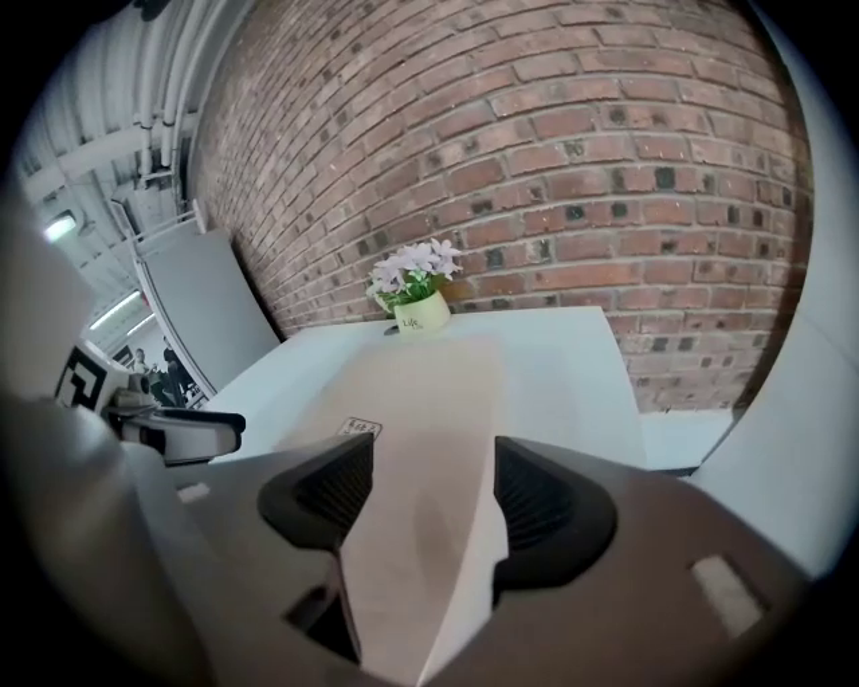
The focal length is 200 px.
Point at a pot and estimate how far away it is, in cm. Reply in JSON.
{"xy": [420, 314], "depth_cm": 42.6}
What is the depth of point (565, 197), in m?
0.279
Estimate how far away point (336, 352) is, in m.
0.535
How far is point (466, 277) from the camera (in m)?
0.457
